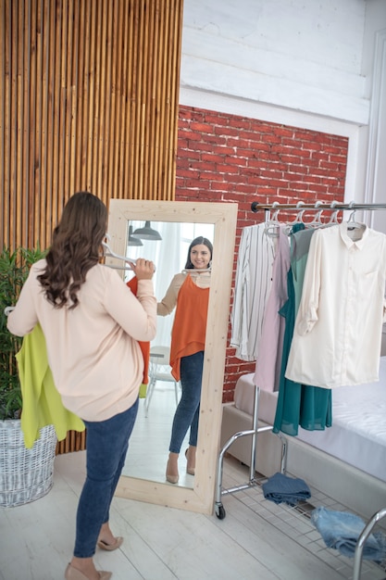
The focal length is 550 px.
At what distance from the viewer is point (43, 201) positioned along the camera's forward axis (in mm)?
3385

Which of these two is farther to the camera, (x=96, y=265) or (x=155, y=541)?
(x=155, y=541)

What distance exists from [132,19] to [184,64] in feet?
1.80

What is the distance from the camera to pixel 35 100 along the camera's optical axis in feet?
10.8

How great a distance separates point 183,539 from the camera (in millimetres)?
2660

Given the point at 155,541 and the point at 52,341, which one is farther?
the point at 155,541

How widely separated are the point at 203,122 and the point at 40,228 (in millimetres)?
1587

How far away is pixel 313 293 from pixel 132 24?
2253 mm

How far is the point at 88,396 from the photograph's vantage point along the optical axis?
2041 millimetres

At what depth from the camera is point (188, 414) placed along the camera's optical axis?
2.97 m

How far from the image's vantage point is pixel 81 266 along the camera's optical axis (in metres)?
1.96

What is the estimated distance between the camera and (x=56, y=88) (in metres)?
3.34

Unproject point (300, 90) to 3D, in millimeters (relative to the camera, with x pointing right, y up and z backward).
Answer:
(900, 1672, -4574)

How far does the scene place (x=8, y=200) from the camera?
3.27 metres

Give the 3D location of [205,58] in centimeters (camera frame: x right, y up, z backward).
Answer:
(9, 173, -408)

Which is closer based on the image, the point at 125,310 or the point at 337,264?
the point at 125,310

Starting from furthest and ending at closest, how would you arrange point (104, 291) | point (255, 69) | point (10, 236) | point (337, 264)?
1. point (255, 69)
2. point (10, 236)
3. point (337, 264)
4. point (104, 291)

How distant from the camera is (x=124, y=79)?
3.56m

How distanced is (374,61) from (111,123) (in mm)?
2679

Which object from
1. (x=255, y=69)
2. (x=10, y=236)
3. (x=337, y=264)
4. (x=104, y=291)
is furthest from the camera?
(x=255, y=69)

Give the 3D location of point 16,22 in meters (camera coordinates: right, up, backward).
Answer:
(-1.03, 1.55, -3.17)

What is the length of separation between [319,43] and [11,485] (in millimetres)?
4185

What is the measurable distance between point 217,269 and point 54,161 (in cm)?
131
